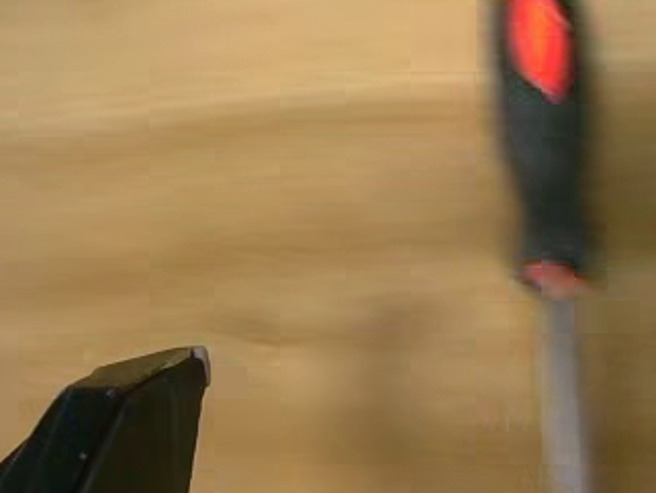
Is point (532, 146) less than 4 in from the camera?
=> no
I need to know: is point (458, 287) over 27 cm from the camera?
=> no
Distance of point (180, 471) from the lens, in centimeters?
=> 9.4 cm
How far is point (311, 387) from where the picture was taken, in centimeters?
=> 16.9 cm
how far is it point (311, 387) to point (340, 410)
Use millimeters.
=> 8 mm
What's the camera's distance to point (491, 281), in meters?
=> 0.173 m
